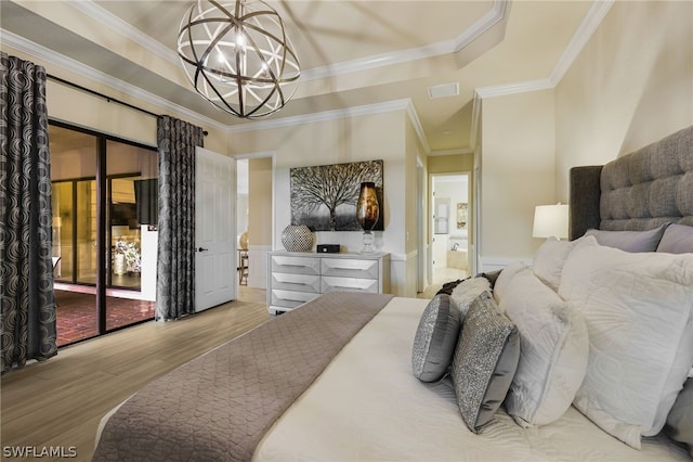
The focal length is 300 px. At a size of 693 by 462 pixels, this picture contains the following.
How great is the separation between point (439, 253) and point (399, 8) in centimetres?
673

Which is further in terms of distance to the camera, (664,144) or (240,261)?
(240,261)

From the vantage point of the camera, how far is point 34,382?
224 cm

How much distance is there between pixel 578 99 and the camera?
2543mm

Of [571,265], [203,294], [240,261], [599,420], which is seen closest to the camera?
[599,420]

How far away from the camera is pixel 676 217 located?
1290 mm

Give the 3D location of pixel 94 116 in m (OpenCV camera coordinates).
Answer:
(-2.56, -1.16, 3.04)

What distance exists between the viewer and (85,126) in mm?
2965

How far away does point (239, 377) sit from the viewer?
1108mm

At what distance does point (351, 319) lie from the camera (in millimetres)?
1793

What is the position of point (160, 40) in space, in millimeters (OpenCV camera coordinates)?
(-1859, -1903, 2990)

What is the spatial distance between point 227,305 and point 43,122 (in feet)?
9.51

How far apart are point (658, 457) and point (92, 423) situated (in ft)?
8.61

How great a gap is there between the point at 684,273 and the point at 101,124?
169 inches

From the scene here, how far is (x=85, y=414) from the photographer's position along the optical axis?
189 cm

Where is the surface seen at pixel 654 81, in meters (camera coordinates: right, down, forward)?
(1.64, -0.79, 1.59)

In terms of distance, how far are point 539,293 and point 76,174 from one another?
15.3 feet

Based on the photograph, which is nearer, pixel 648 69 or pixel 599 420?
pixel 599 420

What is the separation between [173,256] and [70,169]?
149cm

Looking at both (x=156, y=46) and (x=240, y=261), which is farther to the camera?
(x=240, y=261)

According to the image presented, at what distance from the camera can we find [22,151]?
7.89ft

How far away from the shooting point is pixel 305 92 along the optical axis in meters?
3.64

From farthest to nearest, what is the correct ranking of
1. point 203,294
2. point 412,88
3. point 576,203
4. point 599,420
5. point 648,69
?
point 203,294, point 412,88, point 576,203, point 648,69, point 599,420
